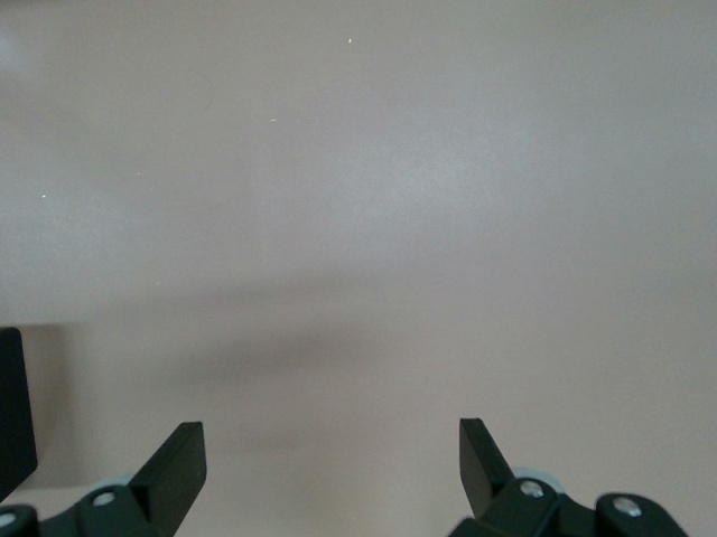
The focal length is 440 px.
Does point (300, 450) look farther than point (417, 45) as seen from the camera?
Yes

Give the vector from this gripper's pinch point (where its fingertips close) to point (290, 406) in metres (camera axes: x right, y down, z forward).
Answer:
(-0.093, 0.141, 0.472)

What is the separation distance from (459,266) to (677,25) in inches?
16.96

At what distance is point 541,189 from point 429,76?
219mm

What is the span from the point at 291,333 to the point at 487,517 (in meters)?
0.553

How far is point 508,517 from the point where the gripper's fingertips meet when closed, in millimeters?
80

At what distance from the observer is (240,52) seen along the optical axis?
1.915ft

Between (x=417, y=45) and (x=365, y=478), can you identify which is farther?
(x=365, y=478)

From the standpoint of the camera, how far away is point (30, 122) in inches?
23.43

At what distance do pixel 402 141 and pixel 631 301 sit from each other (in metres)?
0.399

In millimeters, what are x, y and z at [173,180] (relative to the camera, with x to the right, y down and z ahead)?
(-263, -125, 603)

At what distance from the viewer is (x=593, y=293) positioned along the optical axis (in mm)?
617

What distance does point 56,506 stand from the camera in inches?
25.63

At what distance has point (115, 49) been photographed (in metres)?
0.584

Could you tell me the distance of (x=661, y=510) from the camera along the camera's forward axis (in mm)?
96

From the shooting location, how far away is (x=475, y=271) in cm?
61.4

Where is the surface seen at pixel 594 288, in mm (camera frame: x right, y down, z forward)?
(333, 25, 616)

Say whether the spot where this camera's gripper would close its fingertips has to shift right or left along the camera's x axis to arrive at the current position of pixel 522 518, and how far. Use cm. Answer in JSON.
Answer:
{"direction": "right", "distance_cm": 4.7}

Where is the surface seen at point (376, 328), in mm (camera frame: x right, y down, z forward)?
(22, 83, 623)

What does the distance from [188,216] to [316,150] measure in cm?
20.2

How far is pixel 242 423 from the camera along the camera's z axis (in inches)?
25.13

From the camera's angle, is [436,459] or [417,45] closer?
[417,45]

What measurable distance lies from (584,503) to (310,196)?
0.615 metres

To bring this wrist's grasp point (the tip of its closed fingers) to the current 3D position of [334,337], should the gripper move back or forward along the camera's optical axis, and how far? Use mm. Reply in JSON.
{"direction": "forward", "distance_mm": 461}

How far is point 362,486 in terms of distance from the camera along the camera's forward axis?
648 millimetres
